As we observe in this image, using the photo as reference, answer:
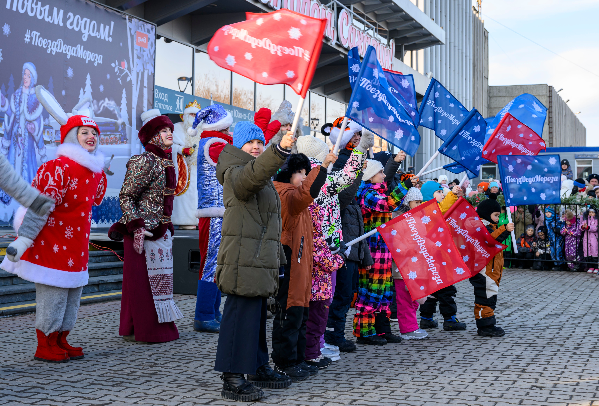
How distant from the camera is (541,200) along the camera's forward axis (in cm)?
773

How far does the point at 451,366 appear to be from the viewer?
16.8ft

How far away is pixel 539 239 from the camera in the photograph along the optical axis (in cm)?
1397

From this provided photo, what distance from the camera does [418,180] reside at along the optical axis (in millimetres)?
8484

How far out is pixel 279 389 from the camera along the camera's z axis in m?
4.34

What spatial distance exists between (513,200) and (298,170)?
410 cm

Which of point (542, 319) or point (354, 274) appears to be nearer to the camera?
point (354, 274)

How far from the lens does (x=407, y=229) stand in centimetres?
600

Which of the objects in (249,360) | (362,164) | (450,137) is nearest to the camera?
(249,360)

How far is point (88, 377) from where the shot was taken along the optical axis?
14.9ft

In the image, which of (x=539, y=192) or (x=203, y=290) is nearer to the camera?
(x=203, y=290)

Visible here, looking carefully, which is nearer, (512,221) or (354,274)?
(354,274)

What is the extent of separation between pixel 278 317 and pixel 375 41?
17.4 metres

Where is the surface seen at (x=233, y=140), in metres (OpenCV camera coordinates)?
(-0.48, -0.45, 4.29)

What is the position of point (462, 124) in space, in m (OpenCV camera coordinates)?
(1.91, -0.92, 6.94)

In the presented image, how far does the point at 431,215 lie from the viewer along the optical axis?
240 inches

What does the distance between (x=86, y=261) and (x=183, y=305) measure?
122 inches

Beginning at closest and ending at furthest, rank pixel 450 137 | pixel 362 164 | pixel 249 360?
pixel 249 360 < pixel 362 164 < pixel 450 137

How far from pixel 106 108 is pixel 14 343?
247 inches

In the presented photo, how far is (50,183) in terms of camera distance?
4895mm

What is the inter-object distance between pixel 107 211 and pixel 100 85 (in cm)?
234

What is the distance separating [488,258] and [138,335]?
3.82m

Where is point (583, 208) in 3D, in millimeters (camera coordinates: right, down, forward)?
(6394, 130, 13289)
